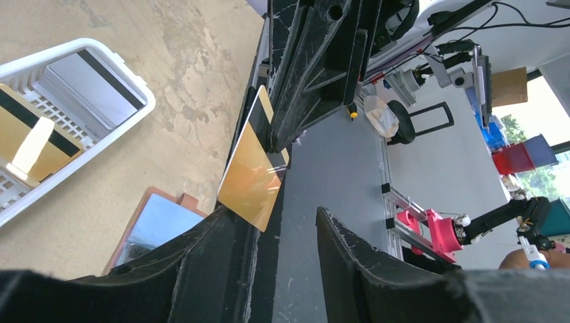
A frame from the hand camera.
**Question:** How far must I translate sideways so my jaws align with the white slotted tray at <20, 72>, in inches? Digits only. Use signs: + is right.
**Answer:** -9.9

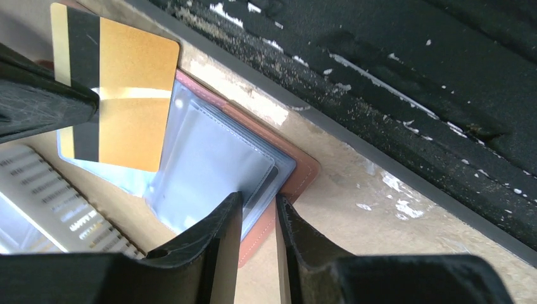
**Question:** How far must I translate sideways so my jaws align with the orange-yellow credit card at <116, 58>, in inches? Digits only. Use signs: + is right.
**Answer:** -2.7

